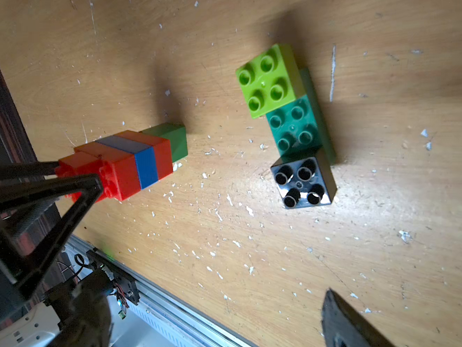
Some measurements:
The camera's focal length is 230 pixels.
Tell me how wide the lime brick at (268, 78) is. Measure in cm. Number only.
3.5
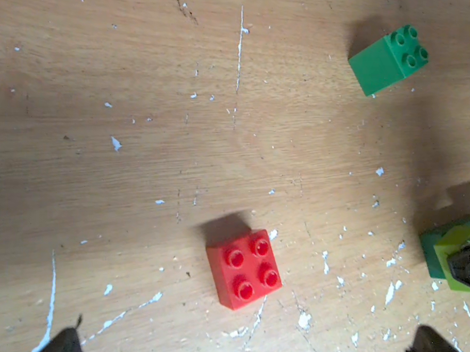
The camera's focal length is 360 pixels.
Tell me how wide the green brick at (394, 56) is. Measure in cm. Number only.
3.1
